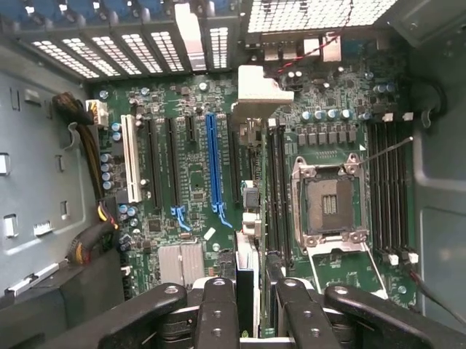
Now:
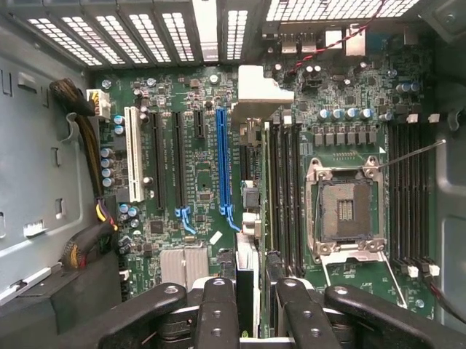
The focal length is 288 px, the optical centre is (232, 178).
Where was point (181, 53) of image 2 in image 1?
[171, 64]
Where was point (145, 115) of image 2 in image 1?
[140, 122]
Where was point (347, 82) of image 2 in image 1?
[326, 85]
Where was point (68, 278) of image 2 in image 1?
[75, 272]
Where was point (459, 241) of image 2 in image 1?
[435, 230]
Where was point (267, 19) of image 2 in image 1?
[249, 31]
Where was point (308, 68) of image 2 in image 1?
[290, 74]
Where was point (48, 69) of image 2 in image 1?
[50, 84]
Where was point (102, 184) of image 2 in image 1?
[102, 187]
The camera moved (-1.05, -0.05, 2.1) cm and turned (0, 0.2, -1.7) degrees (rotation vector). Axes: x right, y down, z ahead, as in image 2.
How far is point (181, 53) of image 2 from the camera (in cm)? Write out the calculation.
In image 1: (171, 64)
Lens distortion: small
Without the rotation = (171, 64) rotated by (0, -0.2, 1.7) degrees = (173, 62)
Disparity in y = 62 - 53 = 9 px, too small to triangulate
Estimated depth ≈ 23.7 cm
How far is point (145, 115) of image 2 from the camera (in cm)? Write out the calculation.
In image 1: (140, 122)
Lens distortion: small
Without the rotation = (140, 122) rotated by (0, -0.2, 1.7) degrees = (141, 119)
Disparity in x = 141 - 145 = -4 px, too small to triangulate
Estimated depth ≈ 25.7 cm
